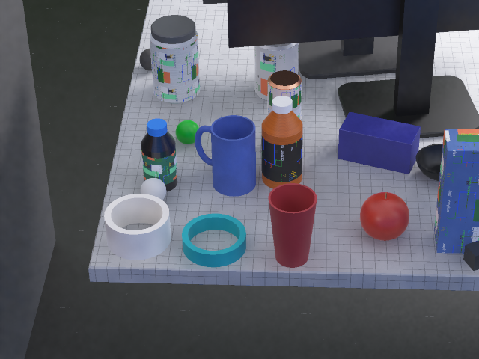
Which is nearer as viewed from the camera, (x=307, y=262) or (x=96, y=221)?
(x=307, y=262)

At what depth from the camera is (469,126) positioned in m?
2.043

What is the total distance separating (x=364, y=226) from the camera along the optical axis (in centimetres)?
181.1

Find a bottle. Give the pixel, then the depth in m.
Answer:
(281, 144), 1.878 m

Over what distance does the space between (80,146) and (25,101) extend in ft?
2.057

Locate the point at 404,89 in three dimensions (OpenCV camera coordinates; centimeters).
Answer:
(27.0, -14.8, 203.7)

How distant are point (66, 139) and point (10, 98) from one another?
77.8cm

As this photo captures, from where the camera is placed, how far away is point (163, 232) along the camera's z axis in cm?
180.1

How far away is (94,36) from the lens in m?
3.568

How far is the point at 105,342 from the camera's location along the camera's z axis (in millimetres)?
2577

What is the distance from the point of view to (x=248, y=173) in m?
1.902

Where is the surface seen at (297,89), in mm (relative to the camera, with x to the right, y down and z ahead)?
(90, -140, 1930)

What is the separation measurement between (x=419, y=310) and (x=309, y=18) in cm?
89.8

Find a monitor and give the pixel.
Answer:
[367,22]

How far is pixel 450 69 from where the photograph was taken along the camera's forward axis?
2.200m

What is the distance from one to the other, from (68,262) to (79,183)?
0.959 ft

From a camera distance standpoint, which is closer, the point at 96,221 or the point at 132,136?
the point at 132,136

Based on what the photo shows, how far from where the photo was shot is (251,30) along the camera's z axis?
1.968 metres

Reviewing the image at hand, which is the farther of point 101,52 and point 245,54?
point 101,52
